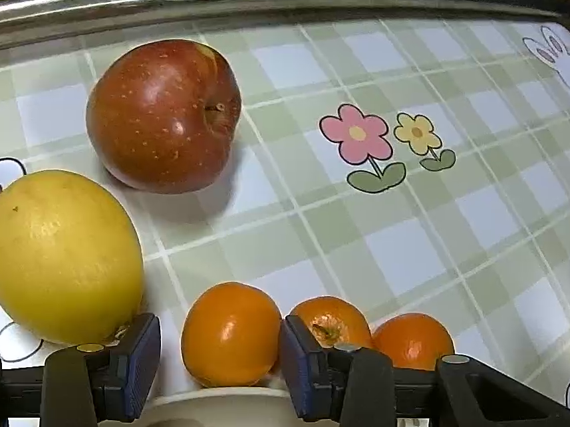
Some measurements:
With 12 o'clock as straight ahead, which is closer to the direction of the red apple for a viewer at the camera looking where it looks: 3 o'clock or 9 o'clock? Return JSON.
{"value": "9 o'clock"}

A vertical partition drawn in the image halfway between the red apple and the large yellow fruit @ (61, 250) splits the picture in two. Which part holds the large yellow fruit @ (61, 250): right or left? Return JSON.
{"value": "left"}

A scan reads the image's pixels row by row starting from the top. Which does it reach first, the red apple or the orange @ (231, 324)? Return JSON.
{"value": "the red apple"}

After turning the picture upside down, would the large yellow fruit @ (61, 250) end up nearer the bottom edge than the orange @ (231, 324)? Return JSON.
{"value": "yes"}

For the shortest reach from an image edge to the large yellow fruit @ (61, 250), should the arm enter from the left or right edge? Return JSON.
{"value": "left"}

